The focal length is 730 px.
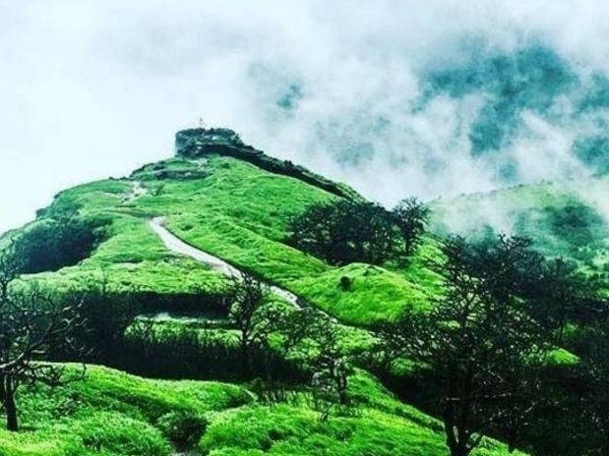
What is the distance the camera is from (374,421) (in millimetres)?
68948

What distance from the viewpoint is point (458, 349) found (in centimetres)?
5546

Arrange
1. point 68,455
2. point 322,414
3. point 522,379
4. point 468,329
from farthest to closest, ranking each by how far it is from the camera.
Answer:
1. point 522,379
2. point 322,414
3. point 468,329
4. point 68,455

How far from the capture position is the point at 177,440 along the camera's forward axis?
5172 cm

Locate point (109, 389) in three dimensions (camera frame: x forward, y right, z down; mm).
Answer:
(61040, -16453, 13675)

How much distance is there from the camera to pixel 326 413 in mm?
62535

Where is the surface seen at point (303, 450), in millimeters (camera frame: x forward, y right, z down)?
(52245, -76, 15971)

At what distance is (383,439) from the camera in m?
60.2

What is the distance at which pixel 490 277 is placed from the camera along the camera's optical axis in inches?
2409

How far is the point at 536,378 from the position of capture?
259 ft

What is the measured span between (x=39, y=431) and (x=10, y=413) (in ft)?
7.28

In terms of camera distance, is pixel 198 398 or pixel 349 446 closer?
pixel 349 446

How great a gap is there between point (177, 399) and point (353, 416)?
18479mm

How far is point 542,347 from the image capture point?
66134 mm

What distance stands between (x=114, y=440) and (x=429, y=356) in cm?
2557

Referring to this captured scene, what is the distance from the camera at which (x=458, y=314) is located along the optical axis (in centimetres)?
5618

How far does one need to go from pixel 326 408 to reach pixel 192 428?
22.5 meters

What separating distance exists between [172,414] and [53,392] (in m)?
10.1

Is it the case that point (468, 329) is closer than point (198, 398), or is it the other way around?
point (468, 329)

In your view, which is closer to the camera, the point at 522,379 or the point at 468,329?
the point at 468,329

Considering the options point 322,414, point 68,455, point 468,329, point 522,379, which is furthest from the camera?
point 522,379

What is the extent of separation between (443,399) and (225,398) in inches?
971

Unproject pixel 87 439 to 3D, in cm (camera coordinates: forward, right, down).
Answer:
(4578, -1379, 1345)
